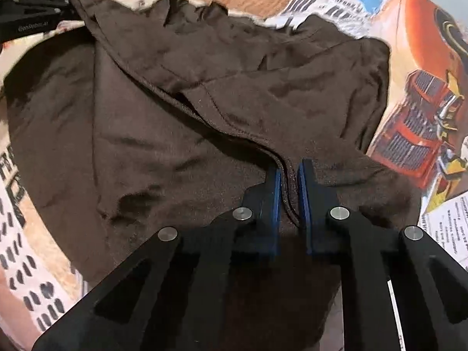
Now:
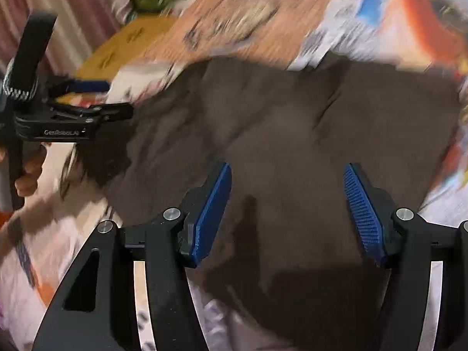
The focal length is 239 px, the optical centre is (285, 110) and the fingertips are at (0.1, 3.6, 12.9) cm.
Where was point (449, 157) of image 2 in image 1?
[423, 171]
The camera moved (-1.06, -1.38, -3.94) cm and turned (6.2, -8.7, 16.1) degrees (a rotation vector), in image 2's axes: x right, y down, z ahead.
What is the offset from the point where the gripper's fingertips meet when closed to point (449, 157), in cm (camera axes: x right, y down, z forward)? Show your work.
Same point in image 1: (423, 171)
Lens distortion: too large to triangulate
Estimated depth ≈ 16.0 cm
Right of the camera ≈ 13.4 cm
Down from the camera ≈ 3.8 cm
Offset = (right, down, depth) - fingertips = (13.4, 3.8, 16.0) - (0.1, 3.6, 12.9) = (13.3, 0.2, 3.1) cm
If I closed now, would that point be between the fingertips? no
